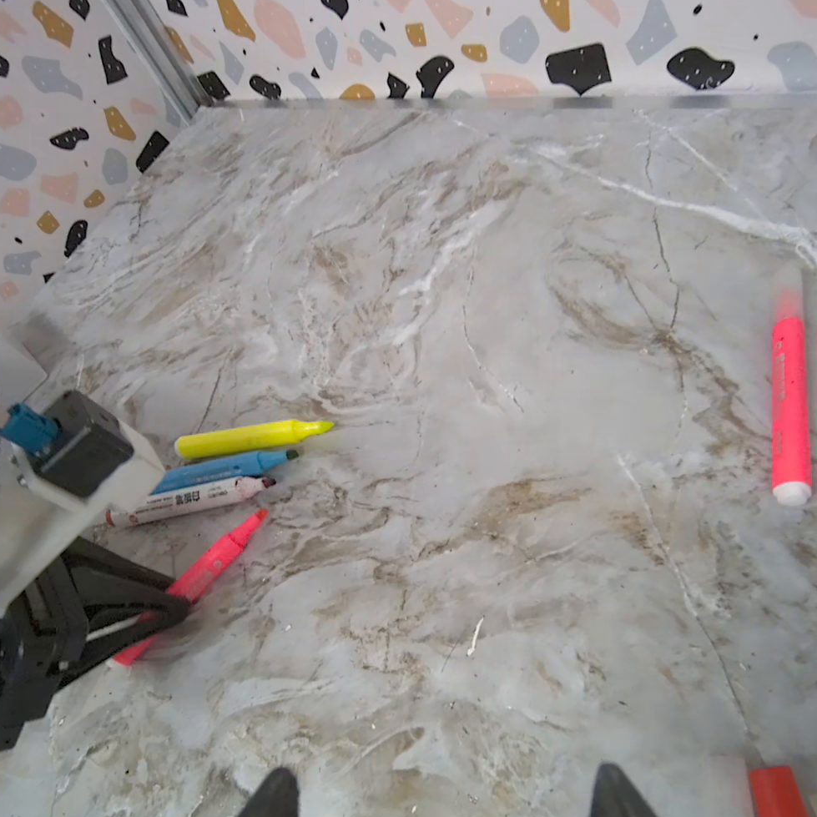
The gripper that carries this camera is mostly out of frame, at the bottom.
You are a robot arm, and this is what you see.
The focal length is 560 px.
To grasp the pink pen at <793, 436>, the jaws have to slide right.
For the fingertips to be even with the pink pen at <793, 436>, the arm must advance 18.4 cm.
